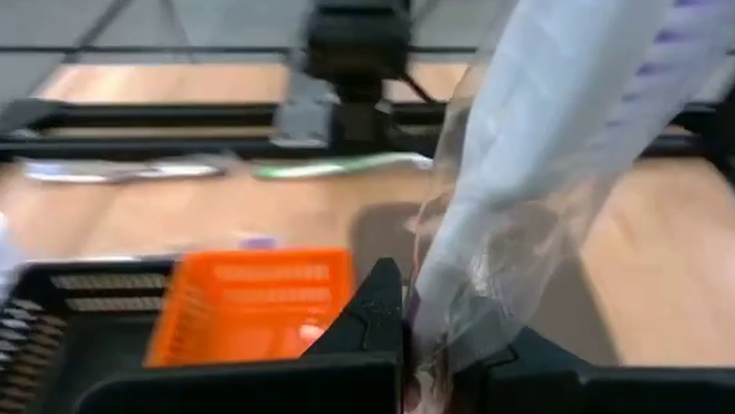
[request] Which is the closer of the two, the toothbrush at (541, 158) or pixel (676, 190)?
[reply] The toothbrush at (541, 158).
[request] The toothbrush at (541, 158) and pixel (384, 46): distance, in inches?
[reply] 11.9 in.
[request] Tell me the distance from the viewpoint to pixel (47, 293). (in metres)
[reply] 0.291 m.
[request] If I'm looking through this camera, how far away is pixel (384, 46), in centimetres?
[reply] 33.1 cm.
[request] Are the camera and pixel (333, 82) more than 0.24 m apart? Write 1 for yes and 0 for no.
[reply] 1
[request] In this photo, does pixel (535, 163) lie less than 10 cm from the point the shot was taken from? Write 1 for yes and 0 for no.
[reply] 1
